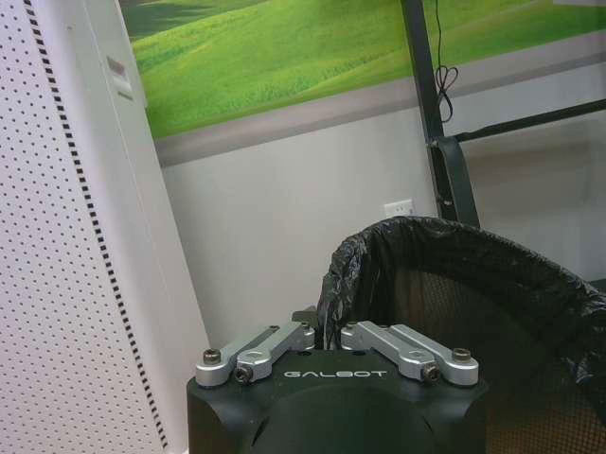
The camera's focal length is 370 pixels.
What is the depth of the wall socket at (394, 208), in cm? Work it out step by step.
True span ≈ 8.5 cm
Edge pixels: (384, 210), (413, 207)
Span in the image = √((413 - 384)² + (210 - 207)²) = 29 px
Distance from the camera = focal length · true span / span in the image = 370 · 8.5 / 29 = 108.4 cm
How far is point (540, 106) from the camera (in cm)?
105.2
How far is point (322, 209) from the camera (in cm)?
111.4
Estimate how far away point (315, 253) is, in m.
1.137
